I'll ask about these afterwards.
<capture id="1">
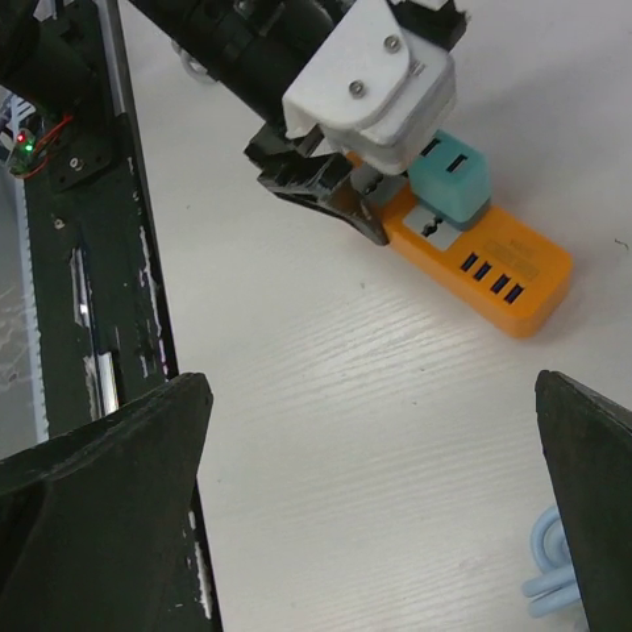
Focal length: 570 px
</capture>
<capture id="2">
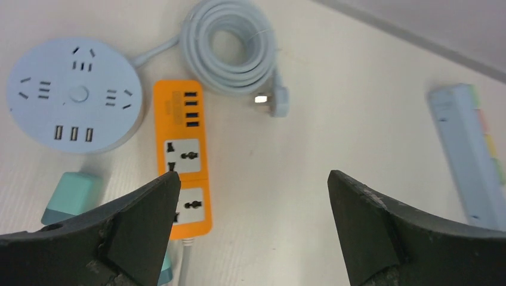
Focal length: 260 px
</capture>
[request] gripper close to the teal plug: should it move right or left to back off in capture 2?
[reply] right
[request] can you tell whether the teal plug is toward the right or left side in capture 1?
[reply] right
